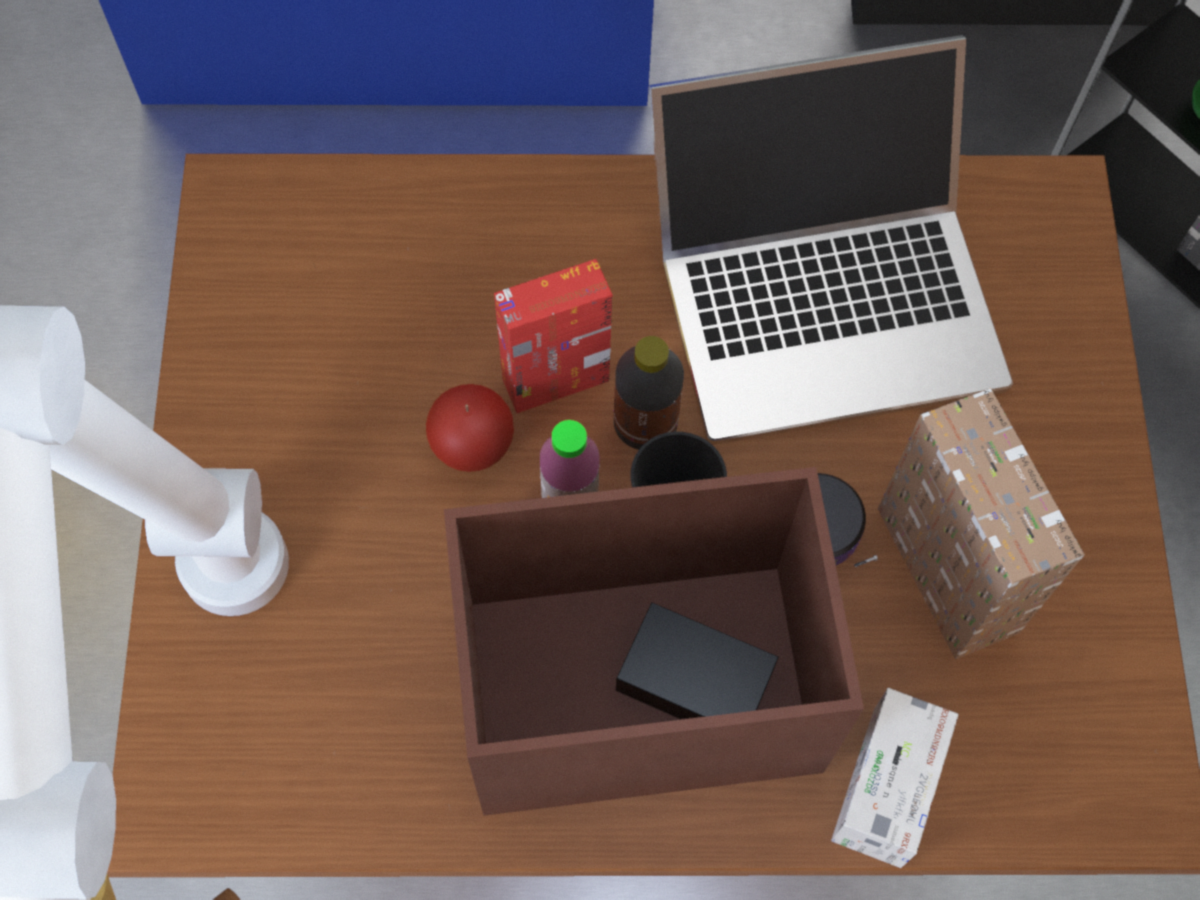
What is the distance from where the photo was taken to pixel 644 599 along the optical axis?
4.844 ft

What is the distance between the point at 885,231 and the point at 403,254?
487 millimetres

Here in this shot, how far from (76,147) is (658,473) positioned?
167.3cm

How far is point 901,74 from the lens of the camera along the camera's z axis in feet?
5.034

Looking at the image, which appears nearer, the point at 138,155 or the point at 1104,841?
the point at 1104,841

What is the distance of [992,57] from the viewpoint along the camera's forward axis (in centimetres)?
285.8

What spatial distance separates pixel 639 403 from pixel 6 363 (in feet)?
2.304

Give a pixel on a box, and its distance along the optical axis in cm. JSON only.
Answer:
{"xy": [976, 524], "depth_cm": 129.4}

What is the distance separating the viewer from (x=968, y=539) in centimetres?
132.2

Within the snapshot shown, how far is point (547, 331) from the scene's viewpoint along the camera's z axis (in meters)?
1.426

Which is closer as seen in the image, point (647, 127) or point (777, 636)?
point (777, 636)

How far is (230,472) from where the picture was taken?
4.435 feet

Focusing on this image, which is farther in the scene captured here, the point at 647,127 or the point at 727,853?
the point at 647,127

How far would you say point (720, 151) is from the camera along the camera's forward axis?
1.549 meters

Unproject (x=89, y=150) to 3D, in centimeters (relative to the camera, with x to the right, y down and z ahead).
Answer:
(-87.4, -51.3, 275.8)

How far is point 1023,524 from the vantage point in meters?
1.287

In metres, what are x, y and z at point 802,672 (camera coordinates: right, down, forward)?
(0.178, 0.195, 1.416)

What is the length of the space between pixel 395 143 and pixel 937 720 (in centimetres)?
172.0
